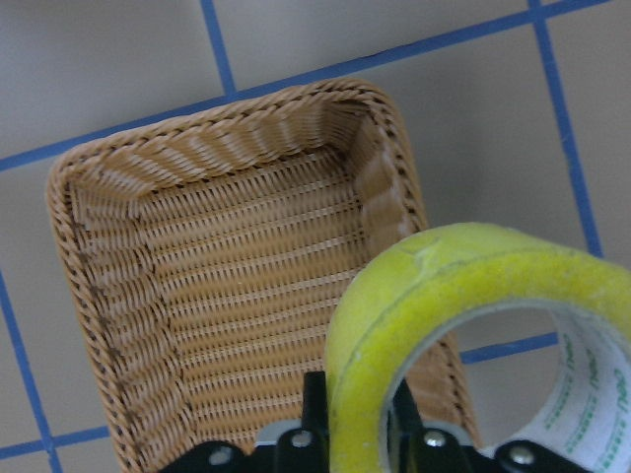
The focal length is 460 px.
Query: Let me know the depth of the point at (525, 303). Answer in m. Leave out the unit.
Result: 0.127
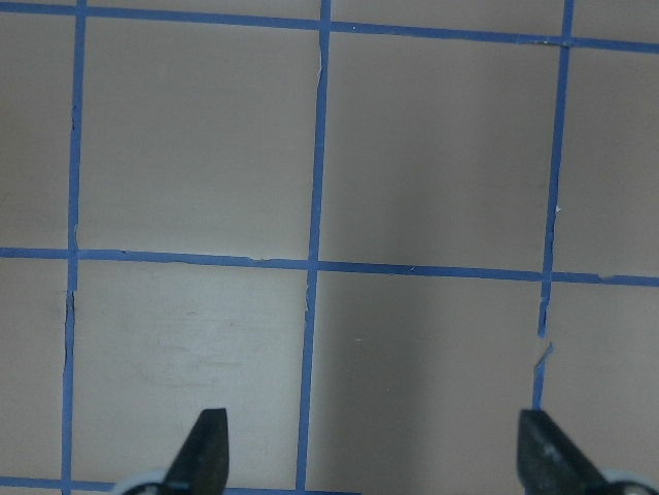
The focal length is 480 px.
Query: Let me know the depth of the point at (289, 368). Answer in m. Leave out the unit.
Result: 0.489
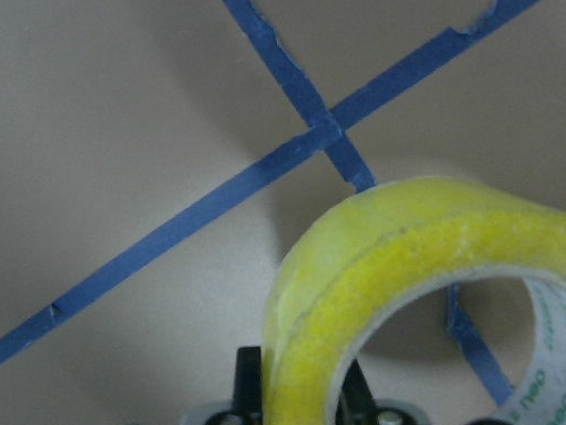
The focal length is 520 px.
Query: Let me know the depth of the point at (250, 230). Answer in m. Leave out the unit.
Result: 0.205
